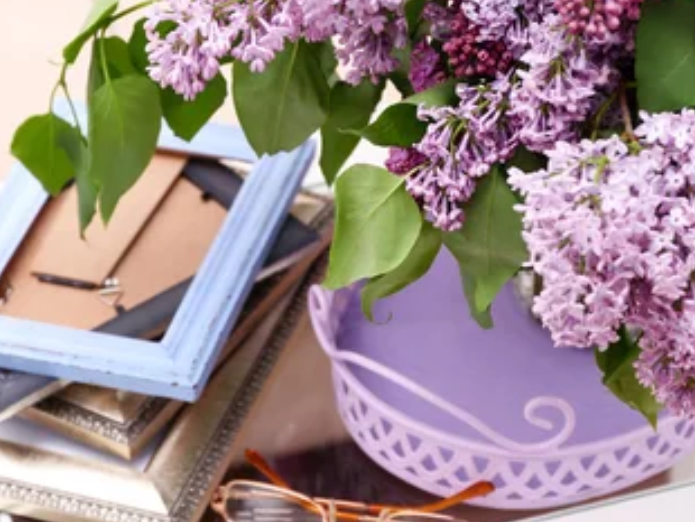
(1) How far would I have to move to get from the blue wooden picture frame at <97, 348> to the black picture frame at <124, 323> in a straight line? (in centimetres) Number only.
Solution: 2.7
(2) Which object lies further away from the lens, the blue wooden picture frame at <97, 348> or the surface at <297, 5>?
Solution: blue wooden picture frame at <97, 348>
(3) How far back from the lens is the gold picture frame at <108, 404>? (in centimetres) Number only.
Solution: 108.3
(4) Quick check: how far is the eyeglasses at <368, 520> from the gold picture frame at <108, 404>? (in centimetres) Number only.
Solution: 13.3
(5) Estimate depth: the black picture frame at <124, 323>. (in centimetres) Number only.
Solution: 110.4
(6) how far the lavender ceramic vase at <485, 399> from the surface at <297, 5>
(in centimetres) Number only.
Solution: 26.5
